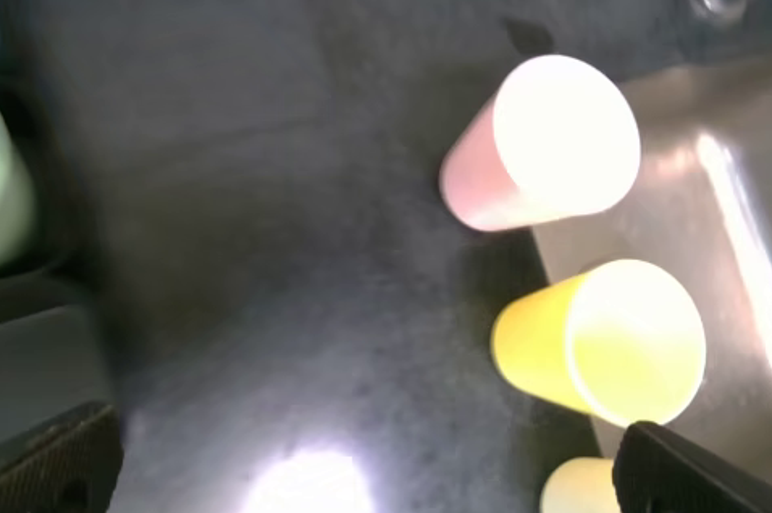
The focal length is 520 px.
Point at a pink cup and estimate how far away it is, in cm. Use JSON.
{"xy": [540, 166], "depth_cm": 25.5}
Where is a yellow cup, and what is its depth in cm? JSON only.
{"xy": [598, 339], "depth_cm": 28.4}
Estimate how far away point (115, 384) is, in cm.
25.7
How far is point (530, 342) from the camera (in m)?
0.275
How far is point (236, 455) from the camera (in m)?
0.268
